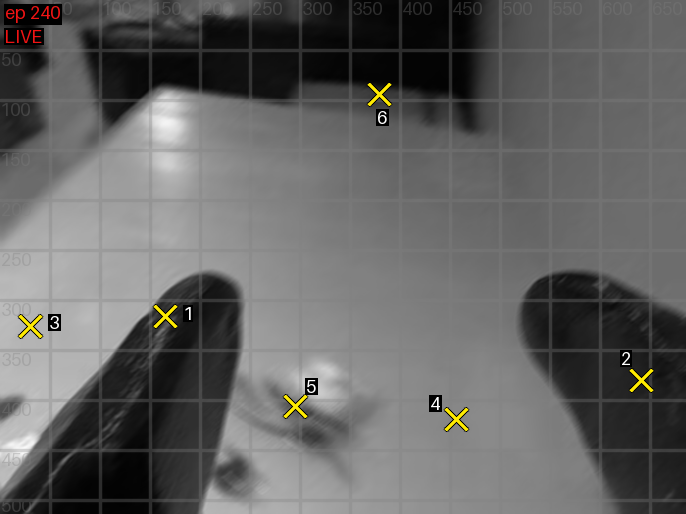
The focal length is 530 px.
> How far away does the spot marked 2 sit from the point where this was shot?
Around 7.2 cm
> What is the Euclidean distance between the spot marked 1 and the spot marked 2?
Around 6.8 cm
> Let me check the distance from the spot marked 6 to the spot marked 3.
Around 75.0 cm
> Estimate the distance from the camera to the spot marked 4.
Around 31.8 cm
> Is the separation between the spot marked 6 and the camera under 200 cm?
Yes
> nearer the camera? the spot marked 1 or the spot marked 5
The spot marked 1
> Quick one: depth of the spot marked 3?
Around 35.8 cm
